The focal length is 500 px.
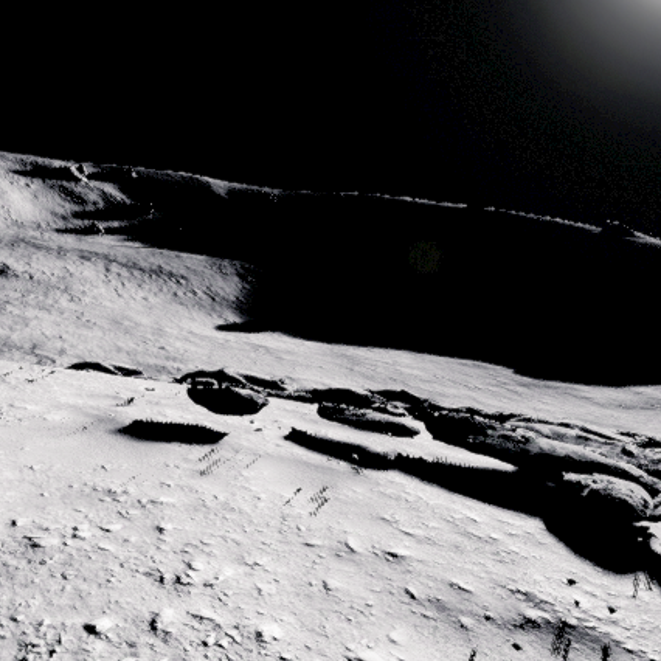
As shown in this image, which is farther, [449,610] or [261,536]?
[261,536]

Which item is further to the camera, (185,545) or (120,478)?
(120,478)

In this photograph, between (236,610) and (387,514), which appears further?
(387,514)

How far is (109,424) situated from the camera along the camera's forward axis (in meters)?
4.24

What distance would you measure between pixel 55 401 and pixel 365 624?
4040 millimetres

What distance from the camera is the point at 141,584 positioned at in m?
1.88

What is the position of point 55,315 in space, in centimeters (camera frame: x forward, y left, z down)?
(4663, 2509, -116)

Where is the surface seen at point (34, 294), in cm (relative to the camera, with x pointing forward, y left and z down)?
(5378, 3095, -361)

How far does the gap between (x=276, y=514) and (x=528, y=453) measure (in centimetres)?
270

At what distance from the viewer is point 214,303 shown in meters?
72.0

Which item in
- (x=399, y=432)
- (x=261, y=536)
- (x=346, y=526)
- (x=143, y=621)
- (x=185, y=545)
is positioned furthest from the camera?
(x=399, y=432)

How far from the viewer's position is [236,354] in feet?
144

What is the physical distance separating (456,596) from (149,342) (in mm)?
43510

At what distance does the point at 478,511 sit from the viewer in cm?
367

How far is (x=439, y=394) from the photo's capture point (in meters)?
40.0

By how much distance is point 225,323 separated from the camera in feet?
212

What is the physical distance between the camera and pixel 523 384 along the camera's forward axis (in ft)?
161

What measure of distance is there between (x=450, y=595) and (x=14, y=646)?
1707 mm

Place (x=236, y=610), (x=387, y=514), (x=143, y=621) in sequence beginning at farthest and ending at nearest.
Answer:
1. (x=387, y=514)
2. (x=236, y=610)
3. (x=143, y=621)

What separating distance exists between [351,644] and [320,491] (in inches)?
67.2

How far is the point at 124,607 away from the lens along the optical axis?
1717 millimetres

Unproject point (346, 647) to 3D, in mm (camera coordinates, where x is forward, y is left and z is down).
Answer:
(1706, -60, 1125)

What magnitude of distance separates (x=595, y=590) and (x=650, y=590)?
1.47ft
